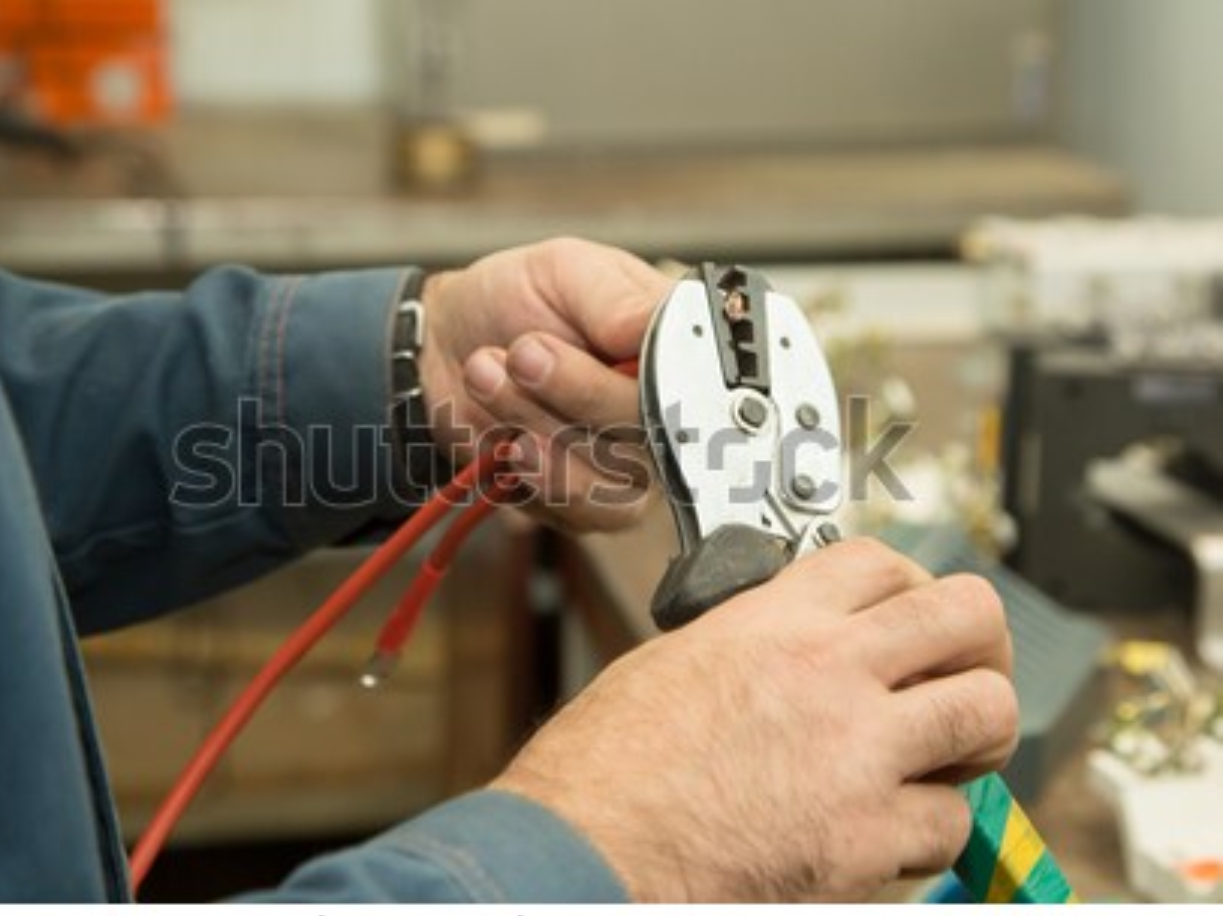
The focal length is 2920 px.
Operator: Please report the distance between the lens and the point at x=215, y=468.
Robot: ~1108 millimetres.
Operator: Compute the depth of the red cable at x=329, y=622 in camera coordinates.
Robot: ~1104 millimetres.
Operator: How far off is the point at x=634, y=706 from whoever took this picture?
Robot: ~843 millimetres.
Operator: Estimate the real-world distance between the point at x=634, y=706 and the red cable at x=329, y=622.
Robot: ~283 millimetres.
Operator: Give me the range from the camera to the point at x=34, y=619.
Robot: ~788 millimetres.
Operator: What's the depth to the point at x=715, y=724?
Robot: ~830 millimetres.
